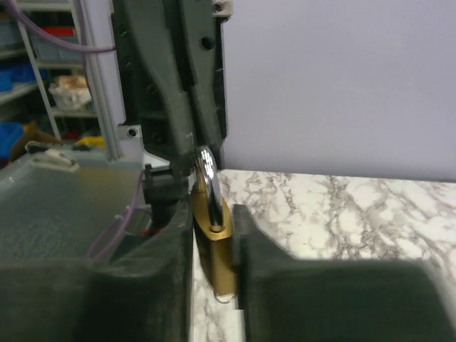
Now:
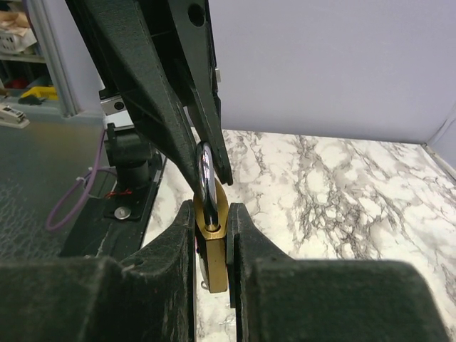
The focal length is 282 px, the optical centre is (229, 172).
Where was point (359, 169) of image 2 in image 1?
[395, 209]
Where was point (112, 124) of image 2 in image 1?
[150, 165]
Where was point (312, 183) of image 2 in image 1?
[344, 223]
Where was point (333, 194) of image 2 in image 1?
[367, 234]
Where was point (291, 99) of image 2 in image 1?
[320, 140]
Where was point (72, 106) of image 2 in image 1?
[115, 152]
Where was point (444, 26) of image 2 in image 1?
out of view
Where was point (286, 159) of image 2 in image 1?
[317, 199]
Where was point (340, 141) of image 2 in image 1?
[372, 181]
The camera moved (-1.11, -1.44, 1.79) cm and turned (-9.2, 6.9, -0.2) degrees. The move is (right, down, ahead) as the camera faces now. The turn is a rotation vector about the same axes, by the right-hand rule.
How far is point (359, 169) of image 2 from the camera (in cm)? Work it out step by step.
Same point in image 1: (395, 209)
Lens distortion: small
Without the rotation = (395, 209) rotated by (9.2, -6.9, 0.2) degrees = (351, 163)
Disparity in x = 351 - 359 = -8 px, too small to triangulate
Depth by eye ~ 69.4 cm
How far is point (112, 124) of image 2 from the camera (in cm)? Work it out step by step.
Same point in image 1: (150, 165)
Lens distortion: small
Without the rotation = (150, 165) rotated by (9.2, -6.9, 0.2) degrees = (110, 117)
Disparity in y = 117 - 124 = -7 px, too small to triangulate
Depth by eye ~ 47.5 cm
